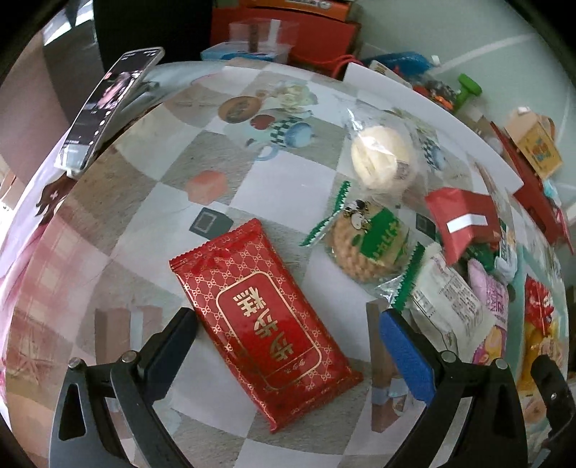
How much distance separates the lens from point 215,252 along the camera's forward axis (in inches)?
4.79

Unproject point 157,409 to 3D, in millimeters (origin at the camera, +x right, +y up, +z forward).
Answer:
(-76, -94, 87)

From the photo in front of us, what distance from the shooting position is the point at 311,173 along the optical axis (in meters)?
0.165

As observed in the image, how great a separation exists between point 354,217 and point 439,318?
8.3 centimetres

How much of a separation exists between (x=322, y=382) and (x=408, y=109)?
0.362 metres

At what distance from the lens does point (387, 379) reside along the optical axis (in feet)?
0.371

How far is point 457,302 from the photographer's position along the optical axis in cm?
11.1

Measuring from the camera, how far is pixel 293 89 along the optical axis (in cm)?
20.6

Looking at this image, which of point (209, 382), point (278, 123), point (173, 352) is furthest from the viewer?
point (278, 123)

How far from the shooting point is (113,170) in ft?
0.387

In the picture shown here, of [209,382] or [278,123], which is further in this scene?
[278,123]

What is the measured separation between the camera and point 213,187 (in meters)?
0.147

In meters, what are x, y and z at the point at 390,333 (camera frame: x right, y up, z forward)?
(0.051, -0.042, 0.095)

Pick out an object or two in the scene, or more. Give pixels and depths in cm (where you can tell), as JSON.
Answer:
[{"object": "phone", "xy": [107, 108]}, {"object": "red pouch", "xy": [460, 219], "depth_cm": 12.1}]

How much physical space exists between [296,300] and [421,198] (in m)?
0.159

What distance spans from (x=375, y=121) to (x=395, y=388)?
0.190 meters

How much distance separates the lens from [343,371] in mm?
101

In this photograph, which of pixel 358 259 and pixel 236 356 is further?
pixel 358 259
